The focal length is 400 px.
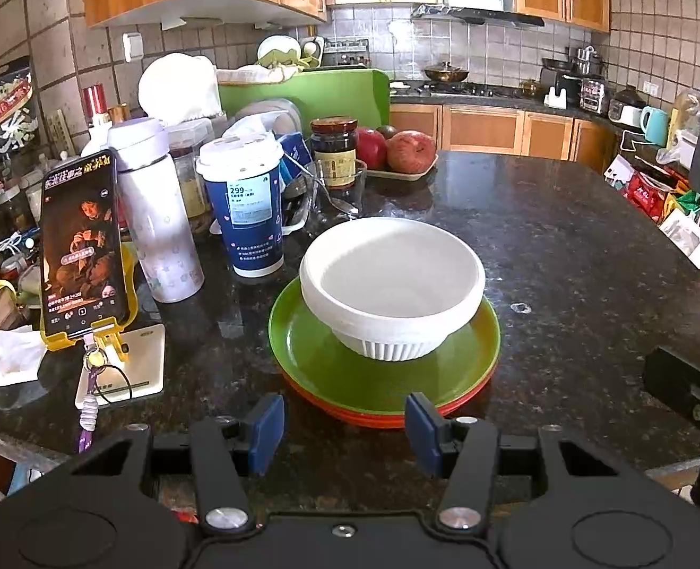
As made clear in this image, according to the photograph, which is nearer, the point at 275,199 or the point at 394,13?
the point at 275,199

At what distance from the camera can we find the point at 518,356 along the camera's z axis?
310 millimetres

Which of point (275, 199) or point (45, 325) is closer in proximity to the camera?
point (45, 325)

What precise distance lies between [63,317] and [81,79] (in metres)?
0.76

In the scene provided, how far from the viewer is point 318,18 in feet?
6.31

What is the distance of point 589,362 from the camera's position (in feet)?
0.97

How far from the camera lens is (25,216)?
0.60m

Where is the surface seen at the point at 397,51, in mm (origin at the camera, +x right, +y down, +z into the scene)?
(368, -1793, 2656)

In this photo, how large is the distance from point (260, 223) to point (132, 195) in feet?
0.43

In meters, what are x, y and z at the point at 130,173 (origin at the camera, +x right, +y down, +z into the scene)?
(-0.200, -0.105, 0.314)

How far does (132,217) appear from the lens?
339 mm

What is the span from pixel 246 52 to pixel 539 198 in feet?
5.78

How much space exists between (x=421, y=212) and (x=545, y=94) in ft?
9.02

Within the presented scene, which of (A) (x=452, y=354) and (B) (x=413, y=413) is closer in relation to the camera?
(B) (x=413, y=413)

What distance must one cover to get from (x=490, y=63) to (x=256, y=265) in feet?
9.99

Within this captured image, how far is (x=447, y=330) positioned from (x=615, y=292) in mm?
280

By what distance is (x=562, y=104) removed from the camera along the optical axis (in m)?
2.30

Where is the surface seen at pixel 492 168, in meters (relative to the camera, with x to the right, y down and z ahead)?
(0.268, -0.222, 0.695)

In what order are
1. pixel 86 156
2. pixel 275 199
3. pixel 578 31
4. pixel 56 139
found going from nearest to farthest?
pixel 86 156, pixel 275 199, pixel 56 139, pixel 578 31

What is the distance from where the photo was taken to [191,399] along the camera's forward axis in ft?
0.94

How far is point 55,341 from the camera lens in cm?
23.8

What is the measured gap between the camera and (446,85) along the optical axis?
8.297ft

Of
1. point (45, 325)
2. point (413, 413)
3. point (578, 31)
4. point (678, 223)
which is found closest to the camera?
point (413, 413)
